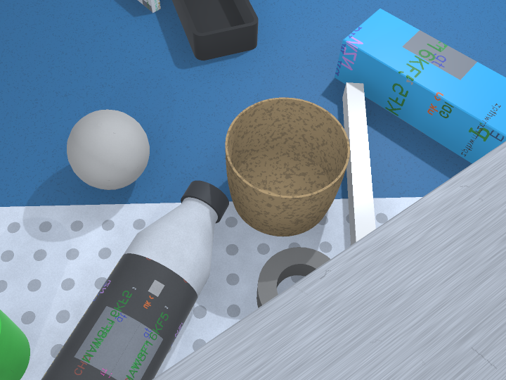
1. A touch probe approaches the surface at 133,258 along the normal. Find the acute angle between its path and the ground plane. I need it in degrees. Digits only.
61
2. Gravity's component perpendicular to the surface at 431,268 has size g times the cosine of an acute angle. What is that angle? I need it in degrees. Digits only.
0
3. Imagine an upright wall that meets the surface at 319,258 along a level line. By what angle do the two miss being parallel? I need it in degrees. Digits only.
90
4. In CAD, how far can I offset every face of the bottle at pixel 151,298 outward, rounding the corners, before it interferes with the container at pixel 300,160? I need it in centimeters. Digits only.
0.6
